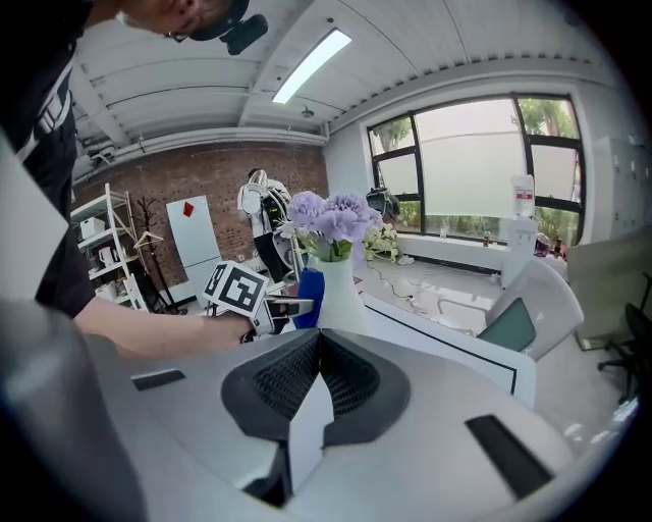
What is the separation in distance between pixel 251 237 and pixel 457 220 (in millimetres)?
3532

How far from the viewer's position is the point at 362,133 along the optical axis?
244.8cm

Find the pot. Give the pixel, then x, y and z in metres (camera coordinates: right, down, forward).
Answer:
(335, 291), at (0.019, 0.058, 0.251)

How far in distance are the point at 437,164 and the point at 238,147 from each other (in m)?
3.371

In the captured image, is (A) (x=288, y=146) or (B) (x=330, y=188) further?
(B) (x=330, y=188)

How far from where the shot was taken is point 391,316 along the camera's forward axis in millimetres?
366

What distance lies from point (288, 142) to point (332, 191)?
1438 mm

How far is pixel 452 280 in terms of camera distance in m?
1.702

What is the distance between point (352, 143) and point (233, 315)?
3.434 meters

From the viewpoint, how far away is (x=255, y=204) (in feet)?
1.297

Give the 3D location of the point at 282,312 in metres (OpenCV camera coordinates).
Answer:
(-0.072, 0.099, 0.256)

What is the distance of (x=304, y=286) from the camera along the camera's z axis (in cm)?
32.0

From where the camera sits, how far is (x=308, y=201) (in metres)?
0.174

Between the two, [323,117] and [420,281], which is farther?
[323,117]

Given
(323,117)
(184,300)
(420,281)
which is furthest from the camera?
(323,117)

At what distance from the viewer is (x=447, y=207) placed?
6.632 ft

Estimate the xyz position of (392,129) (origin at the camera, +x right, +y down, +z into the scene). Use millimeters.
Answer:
(1258, -2309, 2219)

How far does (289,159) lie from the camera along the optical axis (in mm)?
2822
